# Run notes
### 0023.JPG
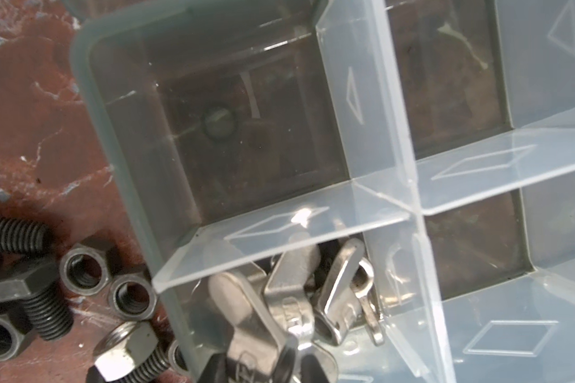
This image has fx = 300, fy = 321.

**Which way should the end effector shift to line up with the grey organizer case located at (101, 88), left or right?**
left

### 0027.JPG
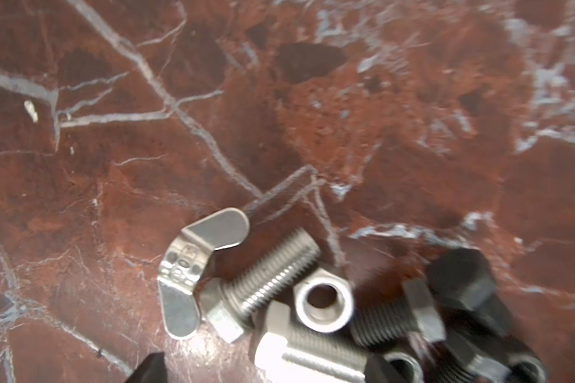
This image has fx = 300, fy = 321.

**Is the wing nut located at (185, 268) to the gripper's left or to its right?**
left

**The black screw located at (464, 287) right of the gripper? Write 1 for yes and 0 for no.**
1

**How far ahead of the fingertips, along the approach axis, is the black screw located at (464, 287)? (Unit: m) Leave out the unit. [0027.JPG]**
0.023

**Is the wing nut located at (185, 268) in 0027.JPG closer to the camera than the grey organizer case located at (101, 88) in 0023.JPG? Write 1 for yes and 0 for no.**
0

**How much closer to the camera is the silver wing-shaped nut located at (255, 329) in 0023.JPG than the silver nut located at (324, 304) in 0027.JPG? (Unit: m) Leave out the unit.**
0.030

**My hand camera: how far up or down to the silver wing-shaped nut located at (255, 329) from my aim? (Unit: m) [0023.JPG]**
up by 0.006

